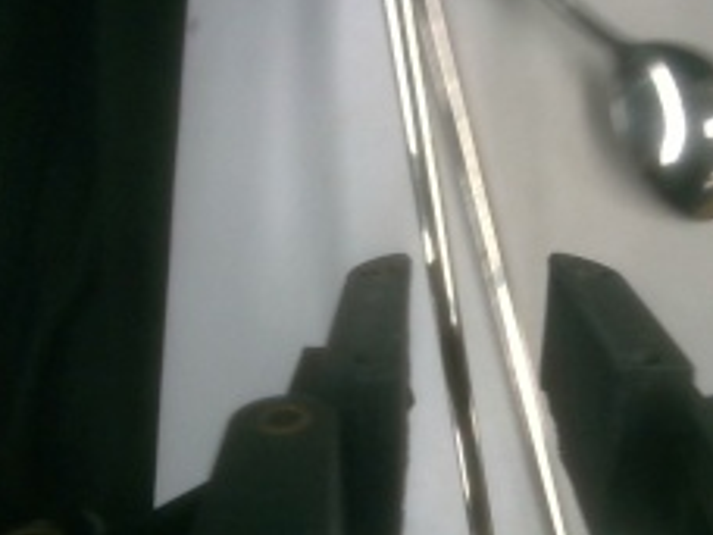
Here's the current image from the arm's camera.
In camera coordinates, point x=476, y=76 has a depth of 17.8 cm.
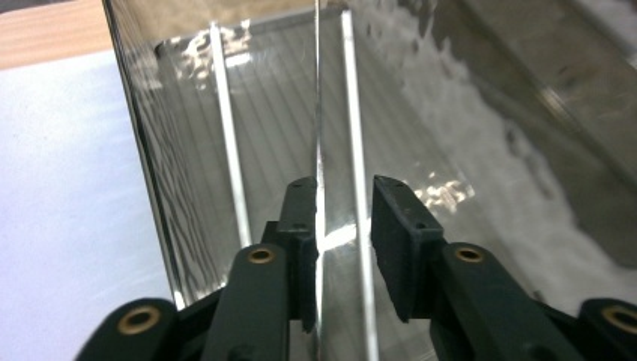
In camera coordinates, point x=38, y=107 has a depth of 20.2 cm.
